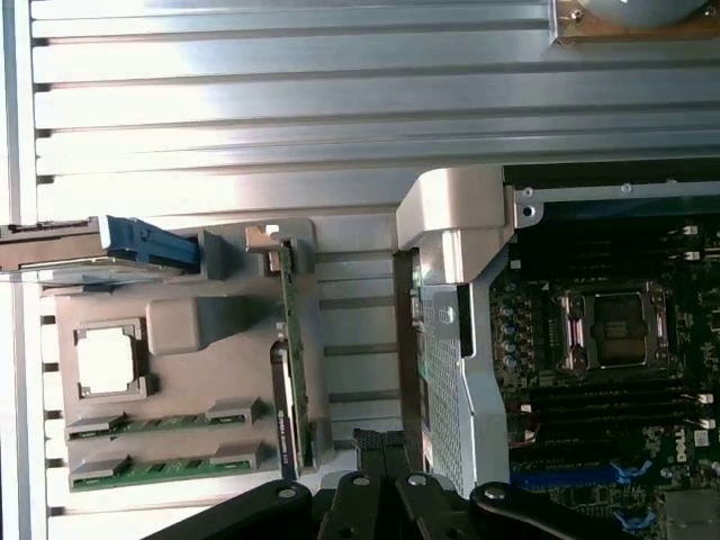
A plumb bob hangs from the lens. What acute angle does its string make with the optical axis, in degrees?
4

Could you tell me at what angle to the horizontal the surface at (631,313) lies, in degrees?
2

